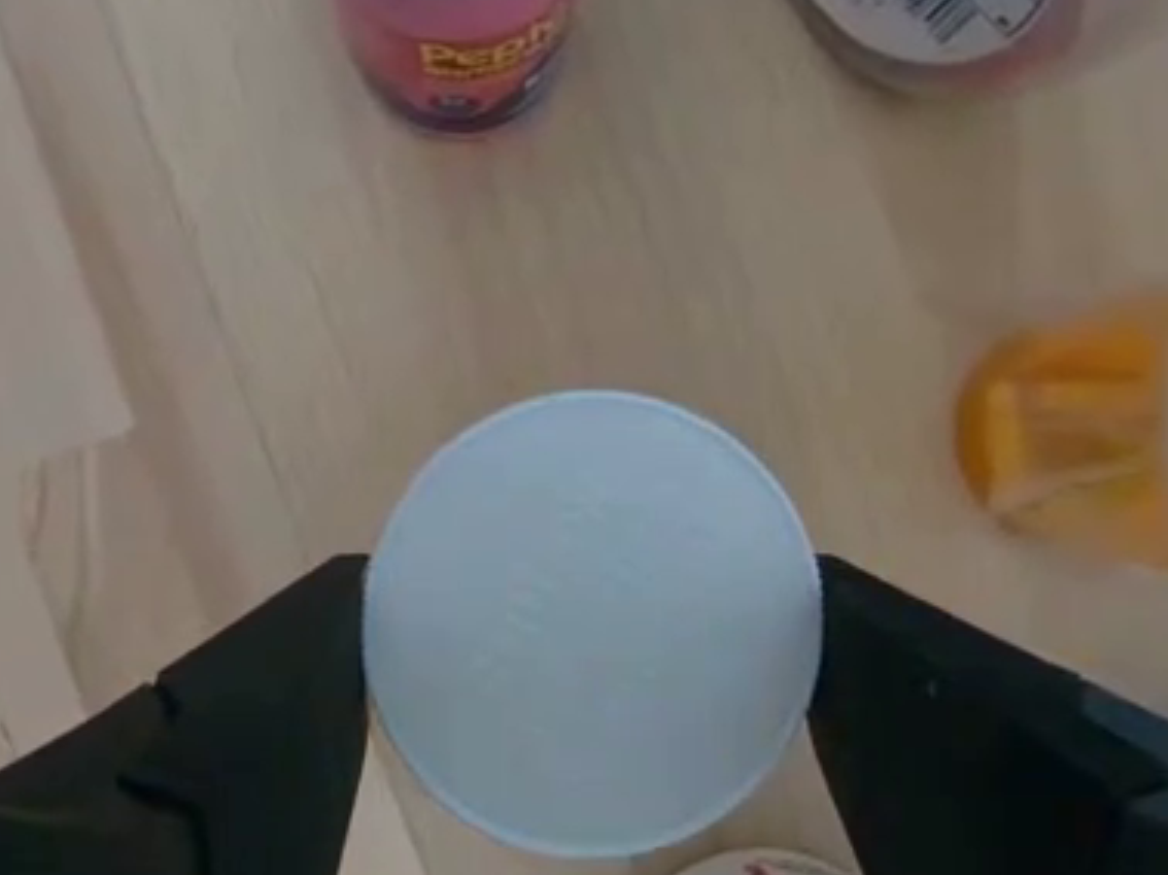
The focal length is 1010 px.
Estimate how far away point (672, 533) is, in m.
0.100
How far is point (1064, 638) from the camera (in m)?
0.175
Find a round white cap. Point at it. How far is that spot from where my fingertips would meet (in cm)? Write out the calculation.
Where the fingertips would meet: pixel (592, 593), depth ≈ 10.9 cm
Round white cap: pixel (591, 589), depth ≈ 9.9 cm
Ahead = object depth - fingertip depth = 9.9 - 10.9 = -1.0 cm
Right of the fingertips ≈ -0.1 cm
Down from the fingertips ≈ -0.2 cm
Total distance = √(ahead² + right² + down²) = √((-1.0)² + (-0.1)² + (-0.2)²) = 1.0 cm
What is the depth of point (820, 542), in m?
0.175
